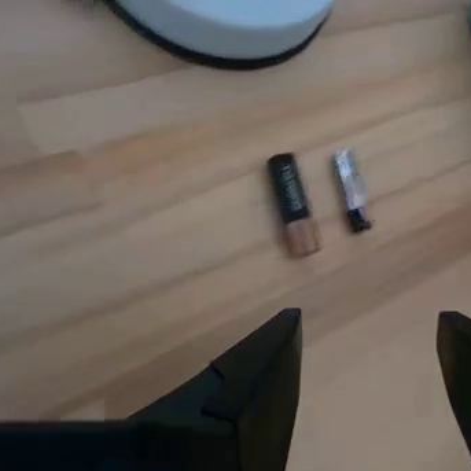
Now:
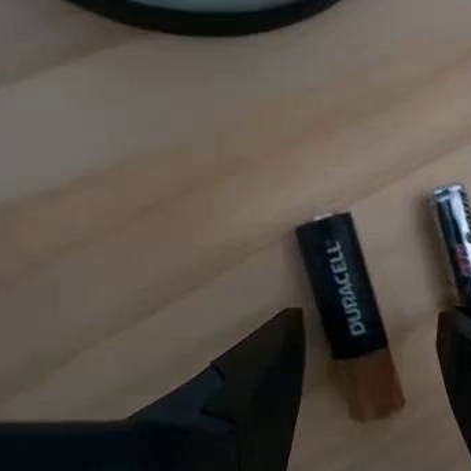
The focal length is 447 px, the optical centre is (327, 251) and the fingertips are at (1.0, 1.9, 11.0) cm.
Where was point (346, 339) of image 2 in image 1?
[289, 213]
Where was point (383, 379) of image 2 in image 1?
[310, 235]
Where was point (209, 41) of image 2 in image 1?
[232, 72]
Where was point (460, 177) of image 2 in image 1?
[352, 149]
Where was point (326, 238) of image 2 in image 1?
[283, 162]
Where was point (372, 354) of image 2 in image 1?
[303, 220]
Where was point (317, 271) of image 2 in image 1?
[277, 178]
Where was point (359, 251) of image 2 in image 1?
[298, 171]
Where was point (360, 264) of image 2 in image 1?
[298, 179]
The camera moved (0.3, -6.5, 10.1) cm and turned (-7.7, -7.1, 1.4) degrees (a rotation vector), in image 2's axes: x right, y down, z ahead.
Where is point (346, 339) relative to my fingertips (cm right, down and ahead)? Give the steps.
Same point in image 1: (289, 213)
Lens distortion: small
Corrected for the turn = (289, 213) rotated by (7.7, 7.1, -1.4) degrees = (343, 152)
Parallax in y = 152 − 339 = -187 px
Pixels from centre = 152 − 251 = -99 px
Depth = (focal length × move down − pixels from centre × move ahead) ÷ parallax = (447 × (-6.5) − (-99) × 10.1) ÷ (-187) = (-2905.5 − (-999.9)) ÷ (-187) = -1905.6 ÷ (-187) = 10.2 cm
Right of the camera = (x − centre x) × depth ÷ focal length = (346 − 327) × 10.2 ÷ 447 = 0.4 cm
Down from the camera = (y − centre y) × depth ÷ focal length = (339 − 251) × 10.2 ÷ 447 = 2.0 cm
From the fingertips = (right, down, depth) − fingertips = (0.4, 2.0, 10.2) − (1.0, 1.9, 11.0) = (-0.6, 0.1, -0.8) cm
Between the fingers? yes
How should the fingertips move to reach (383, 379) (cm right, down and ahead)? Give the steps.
Same point in image 1: (310, 235)
Lens distortion: small
Corrected for the turn = (310, 235) rotated by (7.7, 7.1, -1.4) degrees = (365, 174)
Parallax in y = 174 − 379 = -205 px
Pixels from centre = 174 − 251 = -77 px
Depth = (focal length × move down − pixels from centre × move ahead) ÷ parallax = (447 × (-6.5) − (-77) × 10.1) ÷ (-205) = (-2905.5 − (-777.7)) ÷ (-205) = -2127.8 ÷ (-205) = 10.4 cm
Right of the camera = (x − centre x) × depth ÷ focal length = (383 − 327) × 10.4 ÷ 447 = 1.3 cm
Down from the camera = (y − centre y) × depth ÷ focal length = (379 − 251) × 10.4 ÷ 447 = 3.0 cm
From the fingertips = (right, down, depth) − fingertips = (1.3, 3.0, 10.4) − (1.0, 1.9, 11.0) = (0.3, 1.1, -0.6) cm
Between the fingers? yes
